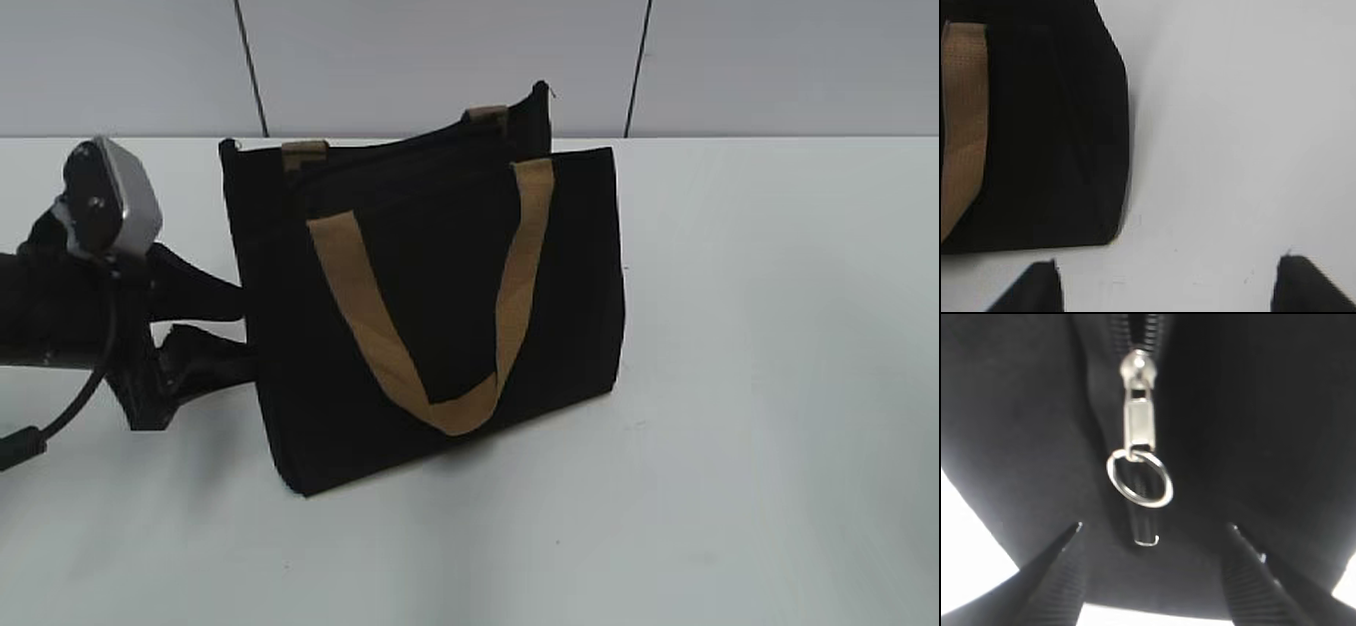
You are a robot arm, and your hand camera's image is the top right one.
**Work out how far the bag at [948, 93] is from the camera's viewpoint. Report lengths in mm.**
366 mm

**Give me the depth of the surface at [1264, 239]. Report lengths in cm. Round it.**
46 cm

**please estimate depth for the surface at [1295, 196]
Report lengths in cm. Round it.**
48 cm

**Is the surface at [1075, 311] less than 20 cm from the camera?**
no

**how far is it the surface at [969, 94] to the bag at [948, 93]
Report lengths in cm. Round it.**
1 cm

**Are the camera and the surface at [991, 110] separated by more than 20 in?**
no

